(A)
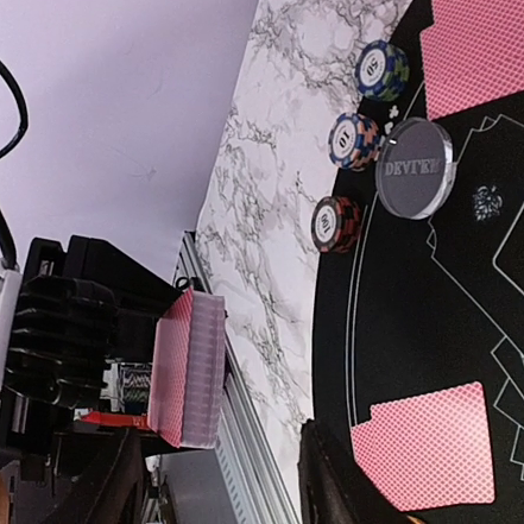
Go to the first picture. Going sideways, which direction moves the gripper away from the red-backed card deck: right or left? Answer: left
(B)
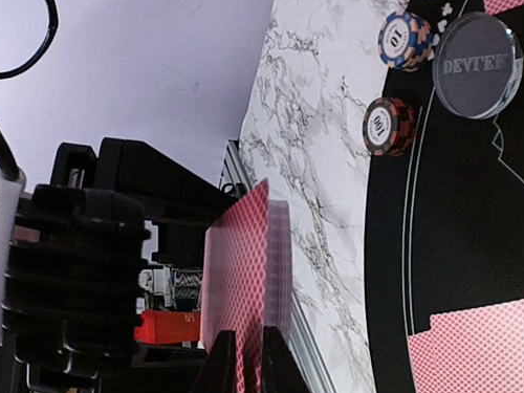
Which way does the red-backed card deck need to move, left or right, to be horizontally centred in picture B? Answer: left
